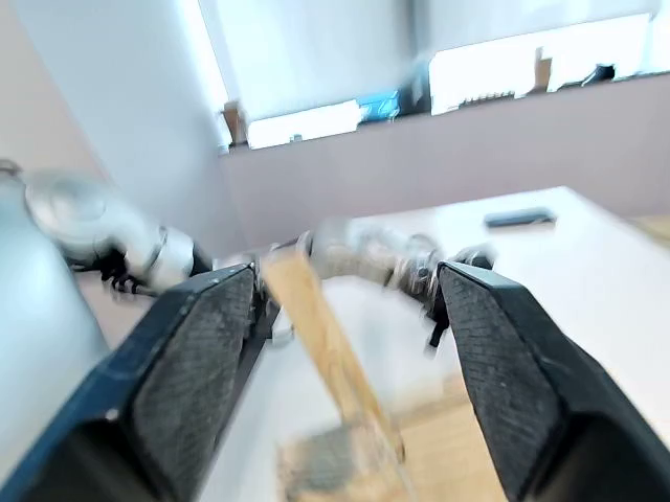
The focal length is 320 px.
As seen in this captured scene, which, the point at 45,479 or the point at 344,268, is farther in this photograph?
the point at 344,268

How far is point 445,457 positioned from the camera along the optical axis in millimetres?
320

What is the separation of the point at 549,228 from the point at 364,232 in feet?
1.855

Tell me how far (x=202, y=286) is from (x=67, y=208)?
0.313 metres

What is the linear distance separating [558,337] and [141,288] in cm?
39.3

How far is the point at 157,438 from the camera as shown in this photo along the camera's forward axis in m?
0.061

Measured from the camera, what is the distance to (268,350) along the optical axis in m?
0.530

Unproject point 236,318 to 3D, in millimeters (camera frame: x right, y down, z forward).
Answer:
(-29, 15, 88)

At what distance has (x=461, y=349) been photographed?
0.290ft

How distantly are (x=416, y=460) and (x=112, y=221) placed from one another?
387 millimetres

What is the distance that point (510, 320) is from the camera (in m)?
0.062

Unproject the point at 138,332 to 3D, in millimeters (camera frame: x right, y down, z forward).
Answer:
(-40, 14, 63)

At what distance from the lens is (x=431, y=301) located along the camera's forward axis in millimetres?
341

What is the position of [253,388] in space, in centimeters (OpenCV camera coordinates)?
(-12.5, 18.1, 45.8)

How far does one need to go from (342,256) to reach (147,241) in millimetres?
210

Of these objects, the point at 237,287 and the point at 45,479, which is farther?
the point at 237,287

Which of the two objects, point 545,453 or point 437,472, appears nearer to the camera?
point 545,453

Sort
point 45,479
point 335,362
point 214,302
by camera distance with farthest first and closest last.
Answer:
point 335,362 → point 214,302 → point 45,479

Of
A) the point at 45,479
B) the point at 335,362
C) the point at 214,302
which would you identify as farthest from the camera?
the point at 335,362

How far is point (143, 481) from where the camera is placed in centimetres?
6.1

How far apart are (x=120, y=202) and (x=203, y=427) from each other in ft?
1.132

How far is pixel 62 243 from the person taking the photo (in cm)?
29.4

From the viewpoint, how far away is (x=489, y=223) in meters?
0.804
